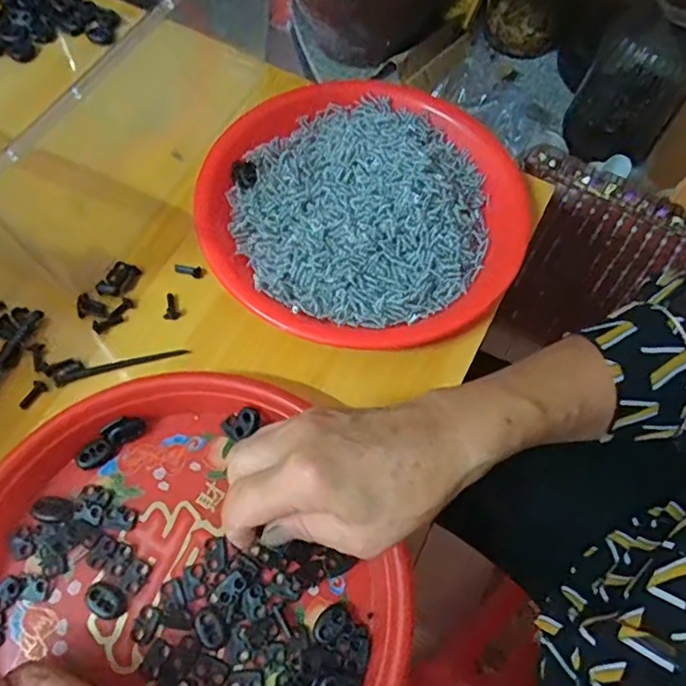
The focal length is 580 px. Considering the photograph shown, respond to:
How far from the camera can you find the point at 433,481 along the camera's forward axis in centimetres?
25.2

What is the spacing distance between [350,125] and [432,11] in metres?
0.81

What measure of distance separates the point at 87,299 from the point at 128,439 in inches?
4.12

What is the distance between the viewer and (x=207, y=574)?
0.32 meters

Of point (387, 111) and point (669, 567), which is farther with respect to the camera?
point (387, 111)

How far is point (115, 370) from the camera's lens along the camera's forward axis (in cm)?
36.9

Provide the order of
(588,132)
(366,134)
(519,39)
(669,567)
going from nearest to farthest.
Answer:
(669,567), (366,134), (588,132), (519,39)

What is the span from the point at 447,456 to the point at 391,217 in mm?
195

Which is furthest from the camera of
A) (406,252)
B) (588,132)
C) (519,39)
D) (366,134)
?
(519,39)

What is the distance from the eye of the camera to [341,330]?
36.8 cm

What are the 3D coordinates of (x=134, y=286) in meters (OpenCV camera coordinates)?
(-0.143, -0.039, 0.396)

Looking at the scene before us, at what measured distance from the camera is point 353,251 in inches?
15.18

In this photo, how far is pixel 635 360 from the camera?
0.30m

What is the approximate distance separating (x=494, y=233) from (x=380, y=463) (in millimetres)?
228

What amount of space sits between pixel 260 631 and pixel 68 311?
9.21 inches

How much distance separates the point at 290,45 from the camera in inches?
49.76

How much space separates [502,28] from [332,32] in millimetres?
340

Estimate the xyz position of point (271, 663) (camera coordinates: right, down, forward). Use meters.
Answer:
(-0.037, 0.166, 0.301)

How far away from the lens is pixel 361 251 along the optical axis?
0.39m

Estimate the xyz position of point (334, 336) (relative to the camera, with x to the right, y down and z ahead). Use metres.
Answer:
(-0.005, -0.004, 0.362)

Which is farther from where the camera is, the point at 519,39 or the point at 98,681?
the point at 519,39

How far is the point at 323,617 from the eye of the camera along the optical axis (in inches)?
12.10
